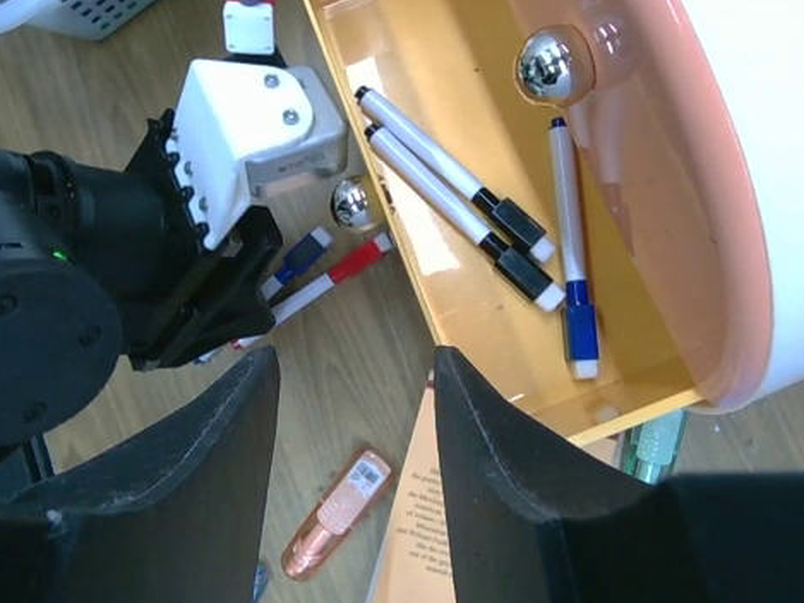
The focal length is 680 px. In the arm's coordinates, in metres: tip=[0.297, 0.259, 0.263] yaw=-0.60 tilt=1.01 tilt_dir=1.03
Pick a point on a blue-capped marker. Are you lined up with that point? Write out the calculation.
Blue-capped marker: at (580, 321)
Going straight down, the gripper lands at: (416, 367)
Error right in the image ≈ 0.073 m
Error up in the image ≈ 0.017 m
Image right, in the arm's axes = (cos(yaw), sin(yaw)) = (cos(-0.60), sin(-0.60)) = (0.825, -0.565)
Image up, in the arm's axes = (-sin(yaw), cos(yaw)) = (0.565, 0.825)
Move = error right × image right + error up × image up = 0.073 × (0.825, -0.565) + 0.017 × (0.565, 0.825) = (0.070, -0.027) m
New position = tip + move = (0.297, 0.259) + (0.070, -0.027) = (0.367, 0.232) m
Length of the move = √(0.070² + (-0.027)²) = 0.075 m
Lined up (within 0.02 m)? 0.075 ≥ 0.02, so no
